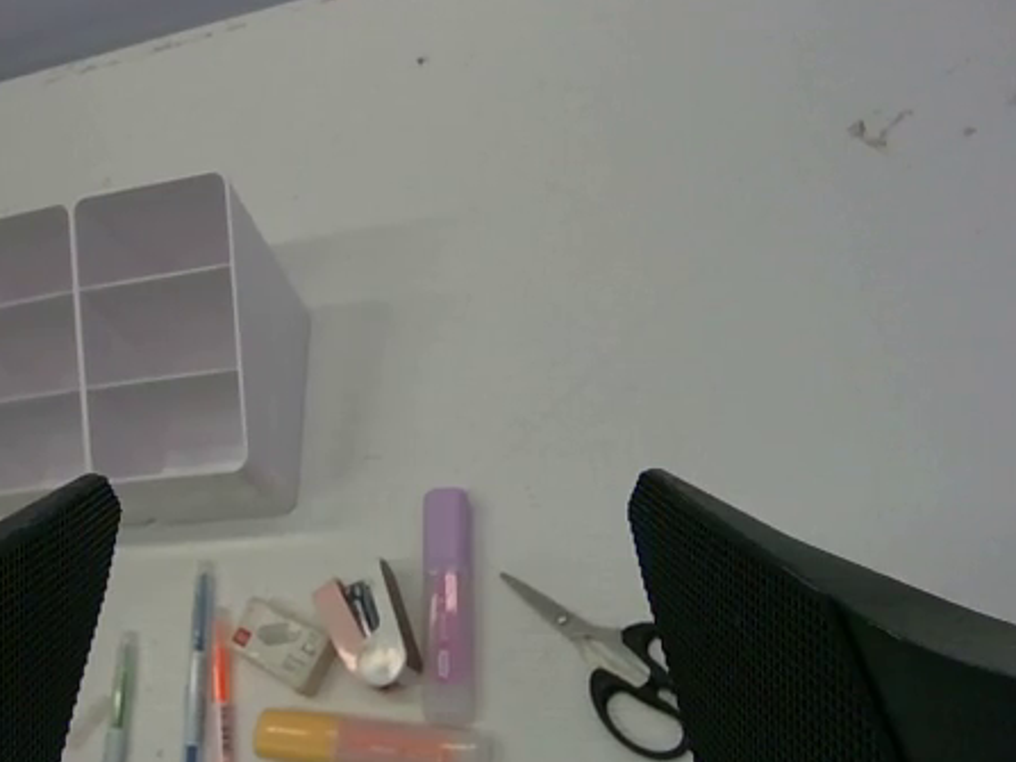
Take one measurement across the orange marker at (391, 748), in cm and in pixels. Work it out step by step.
Physical size: about 11.6 cm
Endpoints: (255, 732), (490, 760)
Apparent size = sqrt((490 - 255)^2 + (760 - 732)^2) = 237 px
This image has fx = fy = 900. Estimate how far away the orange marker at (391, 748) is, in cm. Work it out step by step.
Depth = focal length * physical size / apparent size = 900 * 11.6 / 237 = 44.1 cm
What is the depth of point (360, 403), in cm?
53.5
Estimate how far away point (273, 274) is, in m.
0.518
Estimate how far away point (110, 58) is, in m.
0.788
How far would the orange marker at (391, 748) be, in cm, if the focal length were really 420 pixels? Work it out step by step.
Depth = focal length * physical size / apparent size = 420 * 11.6 / 237 = 20.6 cm
